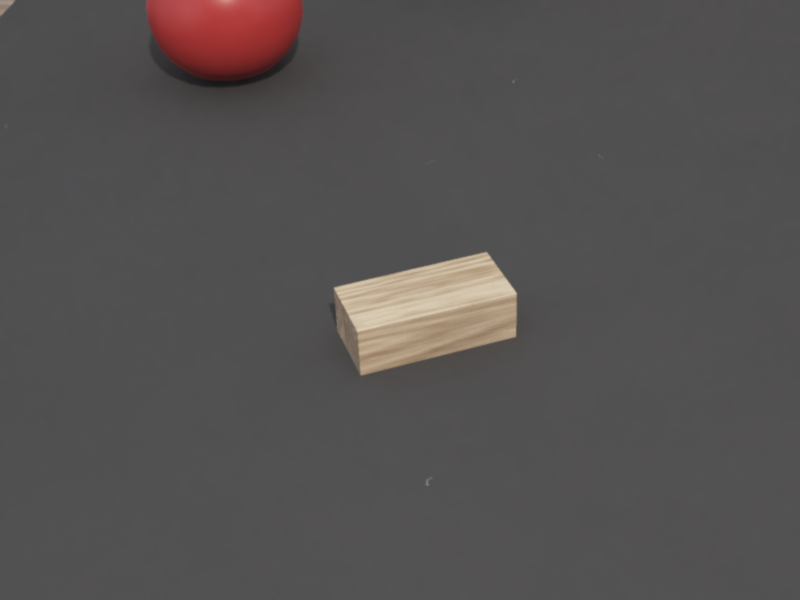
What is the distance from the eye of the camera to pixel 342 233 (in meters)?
0.467

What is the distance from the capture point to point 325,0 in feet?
2.053

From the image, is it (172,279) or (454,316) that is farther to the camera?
(172,279)

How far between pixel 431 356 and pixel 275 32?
187 millimetres

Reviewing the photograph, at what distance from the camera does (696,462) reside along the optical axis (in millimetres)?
369

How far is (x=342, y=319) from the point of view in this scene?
411 mm

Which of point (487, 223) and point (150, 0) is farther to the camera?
point (150, 0)

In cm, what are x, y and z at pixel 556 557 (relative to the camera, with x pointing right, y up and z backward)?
(4.0, -6.6, -34.3)

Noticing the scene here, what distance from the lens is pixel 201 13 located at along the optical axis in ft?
1.720

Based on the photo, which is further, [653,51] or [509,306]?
[653,51]

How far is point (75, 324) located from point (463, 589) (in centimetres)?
16.6

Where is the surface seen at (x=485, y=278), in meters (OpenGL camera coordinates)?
(0.026, 0.007, -0.414)

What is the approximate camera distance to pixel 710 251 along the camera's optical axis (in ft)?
1.475

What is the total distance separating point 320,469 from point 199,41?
0.224m

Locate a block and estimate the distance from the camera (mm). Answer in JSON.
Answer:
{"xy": [425, 312], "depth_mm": 401}

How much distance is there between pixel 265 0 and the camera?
52.9 centimetres

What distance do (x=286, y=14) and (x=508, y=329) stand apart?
192mm

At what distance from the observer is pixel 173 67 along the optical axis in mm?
576
